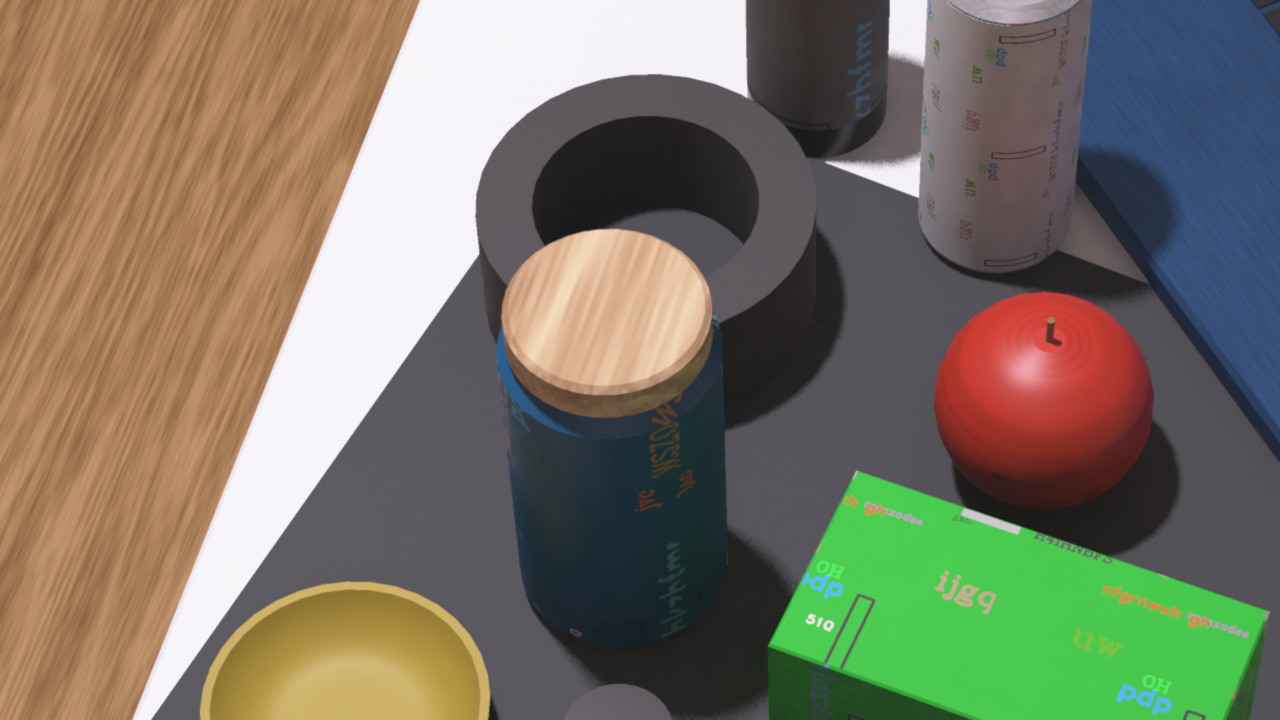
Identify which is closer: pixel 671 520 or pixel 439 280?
pixel 671 520

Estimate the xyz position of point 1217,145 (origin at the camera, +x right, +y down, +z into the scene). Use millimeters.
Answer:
(201, -75, 1240)

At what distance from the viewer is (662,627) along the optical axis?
1127 mm

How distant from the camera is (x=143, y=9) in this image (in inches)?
90.62

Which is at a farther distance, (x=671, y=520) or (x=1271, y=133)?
(x=1271, y=133)

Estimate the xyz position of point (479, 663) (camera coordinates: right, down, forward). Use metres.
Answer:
(-0.050, 0.095, 1.113)

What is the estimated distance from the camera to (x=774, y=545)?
1.16 metres

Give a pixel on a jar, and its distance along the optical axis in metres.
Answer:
(615, 436), 1.041 metres

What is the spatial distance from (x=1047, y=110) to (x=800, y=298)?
0.10 metres

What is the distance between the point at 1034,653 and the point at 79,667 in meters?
1.06

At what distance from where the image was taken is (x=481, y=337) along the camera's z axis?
121.5 cm

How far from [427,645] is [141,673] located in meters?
0.90

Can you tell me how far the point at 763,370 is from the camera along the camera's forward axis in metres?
1.19

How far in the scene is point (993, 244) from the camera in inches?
47.51

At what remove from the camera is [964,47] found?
1.14 meters

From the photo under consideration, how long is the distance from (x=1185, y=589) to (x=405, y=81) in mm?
384

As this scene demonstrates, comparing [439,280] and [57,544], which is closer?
[439,280]

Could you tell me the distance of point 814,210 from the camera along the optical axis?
3.878 ft
